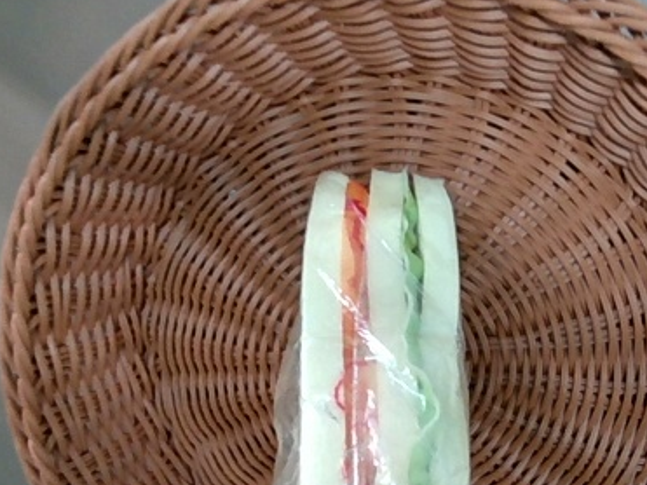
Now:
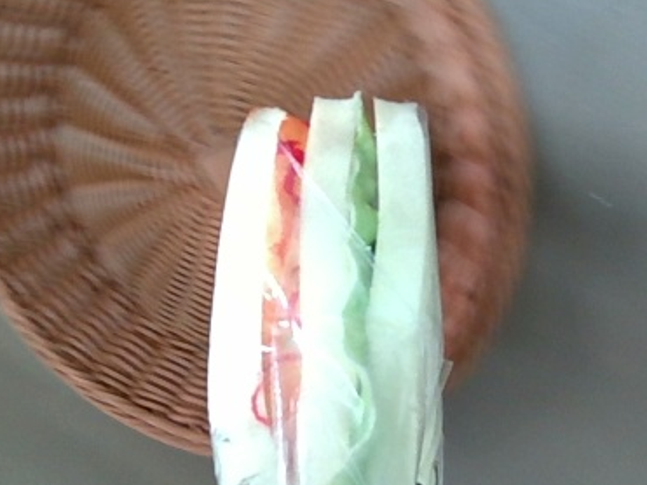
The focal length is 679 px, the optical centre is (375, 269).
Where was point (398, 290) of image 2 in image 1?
moved
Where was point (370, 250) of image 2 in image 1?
moved
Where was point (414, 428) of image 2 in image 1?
moved
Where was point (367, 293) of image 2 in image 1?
moved
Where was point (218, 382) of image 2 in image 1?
moved
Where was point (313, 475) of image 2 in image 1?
moved
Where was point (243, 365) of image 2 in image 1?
moved
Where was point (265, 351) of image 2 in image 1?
moved
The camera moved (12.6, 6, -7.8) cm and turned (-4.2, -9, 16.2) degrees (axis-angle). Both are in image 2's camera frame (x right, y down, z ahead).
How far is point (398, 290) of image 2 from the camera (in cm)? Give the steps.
Match in image 1: it moved, so can't triangulate
Depth by eye ≈ 14.7 cm
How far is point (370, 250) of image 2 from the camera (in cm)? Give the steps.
Match in image 1: it moved, so can't triangulate
Depth by eye ≈ 15.1 cm
